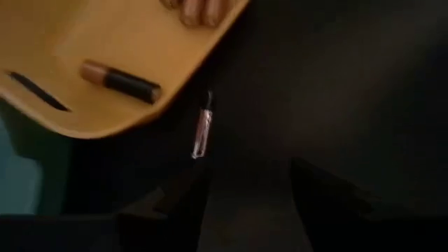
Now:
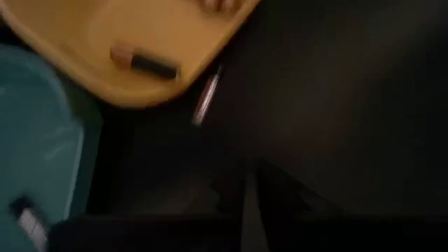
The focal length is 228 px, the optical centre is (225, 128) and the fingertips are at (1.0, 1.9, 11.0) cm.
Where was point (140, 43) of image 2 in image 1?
[116, 61]
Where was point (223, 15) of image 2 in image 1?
[208, 26]
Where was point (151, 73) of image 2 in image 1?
[125, 94]
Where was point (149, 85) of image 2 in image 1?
[122, 108]
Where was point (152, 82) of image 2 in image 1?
[126, 105]
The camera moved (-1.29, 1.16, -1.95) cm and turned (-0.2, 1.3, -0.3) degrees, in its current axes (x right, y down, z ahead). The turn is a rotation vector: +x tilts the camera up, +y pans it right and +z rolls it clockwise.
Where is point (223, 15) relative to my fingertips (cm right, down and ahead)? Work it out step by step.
Match in image 1: (208, 26)
Lens distortion: small
Without the rotation = (208, 26) rotated by (0.2, -1.3, 0.3) degrees = (203, 25)
Disparity in x = 203 - 223 = -20 px
Pixels from centre = 203 - 225 = -22 px
Depth = (focal length × move right - pixels from centre × move ahead) / disparity = (228 × (-1.29) - (-22) × (-1.95)) / (-20) = (-294.12 - 42.9) / (-20) = -337.02 / (-20) = 16.9 cm
Right of the camera = (x - centre x) × depth / focal length = (223 - 225) × 16.9 / 228 = -0.1 cm
Down from the camera = (y - centre y) × depth / focal length = (15 - 128) × 16.9 / 228 = -8.4 cm
Offset = (right, down, depth) - fingertips = (-0.1, -8.4, 16.9) - (1.0, 1.9, 11.0) = (-1.1, -10.3, 5.9) cm
Between the fingers? no
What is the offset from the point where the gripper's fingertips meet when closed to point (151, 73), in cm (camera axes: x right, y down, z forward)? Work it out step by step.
Match in image 1: (125, 94)
Lens distortion: small
Without the rotation = (125, 94) rotated by (0.2, -1.3, 0.3) degrees = (119, 92)
Disparity in x = 119 - 151 = -32 px
Pixels from centre = 119 - 225 = -106 px
Depth = (focal length × move right - pixels from centre × move ahead) / disparity = (228 × (-1.29) - (-106) × (-1.95)) / (-32) = (-294.12 - 206.7) / (-32) = -500.82 / (-32) = 15.7 cm
Right of the camera = (x - centre x) × depth / focal length = (151 - 225) × 15.7 / 228 = -5.1 cm
Down from the camera = (y - centre y) × depth / focal length = (73 - 128) × 15.7 / 228 = -3.8 cm
Offset = (right, down, depth) - fingertips = (-5.1, -3.8, 15.7) - (1.0, 1.9, 11.0) = (-6.1, -5.7, 4.7) cm
Between the fingers? no
